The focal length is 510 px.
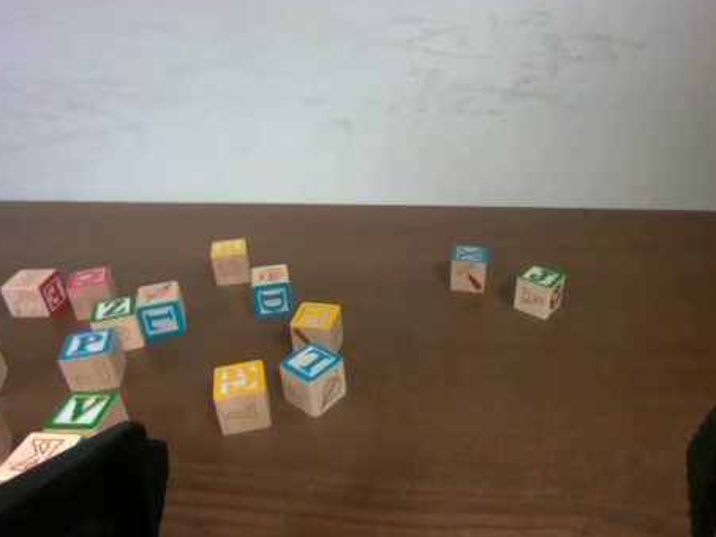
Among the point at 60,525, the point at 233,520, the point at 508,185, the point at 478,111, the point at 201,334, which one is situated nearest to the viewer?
the point at 60,525

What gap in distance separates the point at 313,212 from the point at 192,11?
9.80 inches

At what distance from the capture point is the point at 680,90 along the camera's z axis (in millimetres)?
533

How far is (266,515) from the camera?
27.8 centimetres

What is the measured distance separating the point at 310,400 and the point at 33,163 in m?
0.54

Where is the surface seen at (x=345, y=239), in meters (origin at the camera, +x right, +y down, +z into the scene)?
(-0.012, -0.032, 0.561)

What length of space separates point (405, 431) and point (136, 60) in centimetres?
50.7

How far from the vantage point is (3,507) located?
63 millimetres

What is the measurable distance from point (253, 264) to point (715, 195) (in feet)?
1.80

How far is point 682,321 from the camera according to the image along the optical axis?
1.334 feet

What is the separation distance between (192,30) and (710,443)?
1.995ft

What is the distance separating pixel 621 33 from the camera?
1.685ft

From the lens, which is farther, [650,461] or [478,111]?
[478,111]

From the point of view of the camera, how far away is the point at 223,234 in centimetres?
58.3

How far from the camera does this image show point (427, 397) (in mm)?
347

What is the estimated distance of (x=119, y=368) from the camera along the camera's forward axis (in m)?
0.38

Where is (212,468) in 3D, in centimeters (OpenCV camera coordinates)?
(-8.4, 11.7, 30.7)

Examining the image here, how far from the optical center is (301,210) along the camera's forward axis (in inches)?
24.95

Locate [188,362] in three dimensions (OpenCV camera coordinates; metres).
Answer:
(-0.125, 0.070, 0.393)

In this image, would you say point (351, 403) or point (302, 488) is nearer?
point (302, 488)

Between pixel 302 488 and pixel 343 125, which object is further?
pixel 343 125

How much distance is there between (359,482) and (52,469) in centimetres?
24.3

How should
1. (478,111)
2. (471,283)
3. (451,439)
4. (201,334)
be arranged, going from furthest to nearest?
(478,111), (471,283), (201,334), (451,439)
